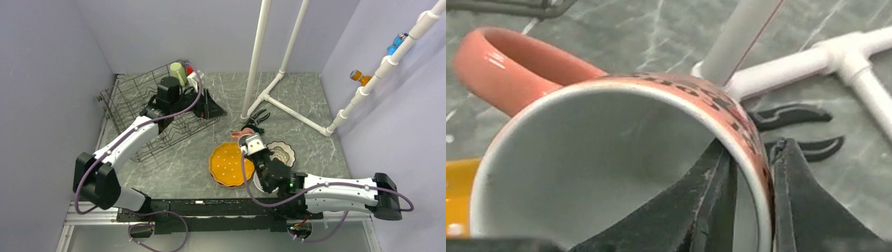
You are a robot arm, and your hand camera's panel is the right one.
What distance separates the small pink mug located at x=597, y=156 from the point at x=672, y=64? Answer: Approximately 34.3 centimeters.
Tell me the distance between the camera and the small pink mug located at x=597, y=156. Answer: Approximately 15.5 centimeters.
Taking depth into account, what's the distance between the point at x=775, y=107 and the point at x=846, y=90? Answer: Approximately 10.0 centimeters.
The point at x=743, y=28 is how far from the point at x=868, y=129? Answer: Approximately 22.6 centimeters.
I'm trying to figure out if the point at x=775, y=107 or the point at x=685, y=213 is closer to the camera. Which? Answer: The point at x=685, y=213.
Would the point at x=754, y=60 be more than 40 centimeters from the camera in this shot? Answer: Yes.
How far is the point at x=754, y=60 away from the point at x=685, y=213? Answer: Approximately 44.8 centimeters.
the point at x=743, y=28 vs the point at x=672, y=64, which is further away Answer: The point at x=672, y=64.
